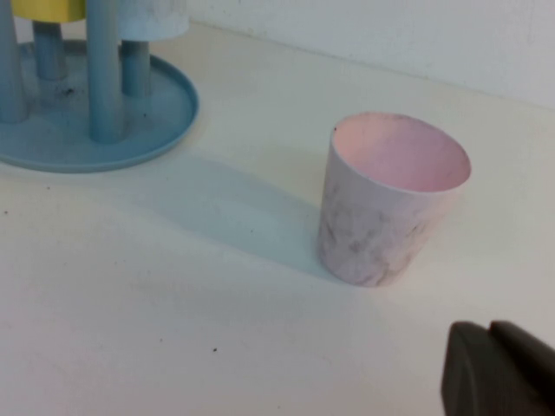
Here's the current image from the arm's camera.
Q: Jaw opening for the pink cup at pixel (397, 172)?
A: 2.7 inches.
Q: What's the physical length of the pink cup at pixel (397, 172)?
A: 4.3 inches.
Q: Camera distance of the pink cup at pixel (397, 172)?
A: 13.9 inches.
